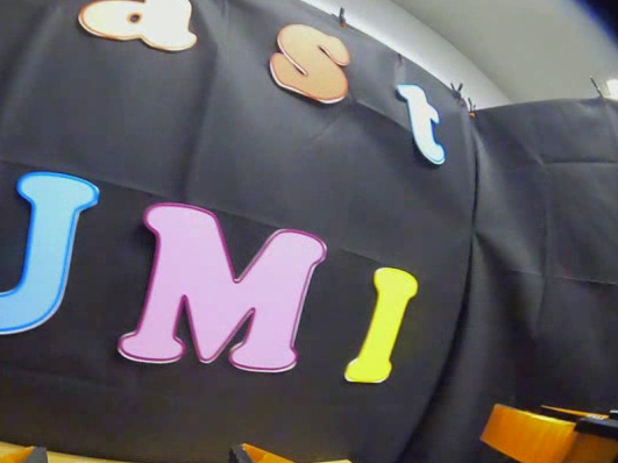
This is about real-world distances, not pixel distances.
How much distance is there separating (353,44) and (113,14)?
0.677 m

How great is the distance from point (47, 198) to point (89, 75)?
27.3cm

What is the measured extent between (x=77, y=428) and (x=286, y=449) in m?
0.484

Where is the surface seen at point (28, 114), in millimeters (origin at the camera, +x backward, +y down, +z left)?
(-468, -244, 426)

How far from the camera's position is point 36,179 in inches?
18.51

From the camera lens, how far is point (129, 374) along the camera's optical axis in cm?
55.9

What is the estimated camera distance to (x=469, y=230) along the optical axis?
1.152 metres

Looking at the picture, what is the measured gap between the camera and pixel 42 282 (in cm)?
47.0

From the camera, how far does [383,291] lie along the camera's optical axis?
2.842 feet

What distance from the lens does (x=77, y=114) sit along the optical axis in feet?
1.696

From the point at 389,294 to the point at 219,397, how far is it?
1.532ft

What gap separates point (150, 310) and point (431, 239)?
75.7cm

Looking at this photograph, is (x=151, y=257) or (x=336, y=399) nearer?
(x=151, y=257)

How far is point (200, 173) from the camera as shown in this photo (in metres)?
0.635

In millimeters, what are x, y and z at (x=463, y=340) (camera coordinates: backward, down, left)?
(-1034, 328, -502)

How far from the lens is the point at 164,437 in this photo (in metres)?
0.604

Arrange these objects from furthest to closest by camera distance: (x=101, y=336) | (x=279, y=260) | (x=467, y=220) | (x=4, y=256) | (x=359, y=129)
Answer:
(x=467, y=220)
(x=359, y=129)
(x=279, y=260)
(x=101, y=336)
(x=4, y=256)

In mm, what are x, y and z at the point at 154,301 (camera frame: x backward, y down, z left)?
(-570, 131, 252)

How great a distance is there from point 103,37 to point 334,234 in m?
0.639

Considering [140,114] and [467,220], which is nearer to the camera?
[140,114]

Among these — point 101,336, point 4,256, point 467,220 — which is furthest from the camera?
point 467,220

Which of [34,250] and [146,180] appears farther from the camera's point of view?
[146,180]

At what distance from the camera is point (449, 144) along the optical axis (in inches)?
46.56
